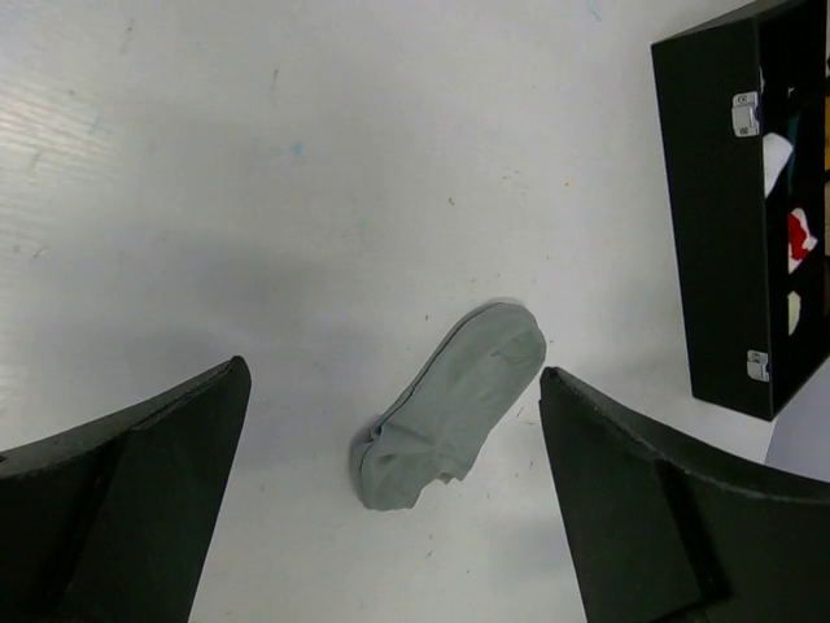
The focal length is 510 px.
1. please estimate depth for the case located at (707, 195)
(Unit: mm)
about 417 mm
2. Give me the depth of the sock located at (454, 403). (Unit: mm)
about 357 mm
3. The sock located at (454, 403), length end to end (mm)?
about 179 mm
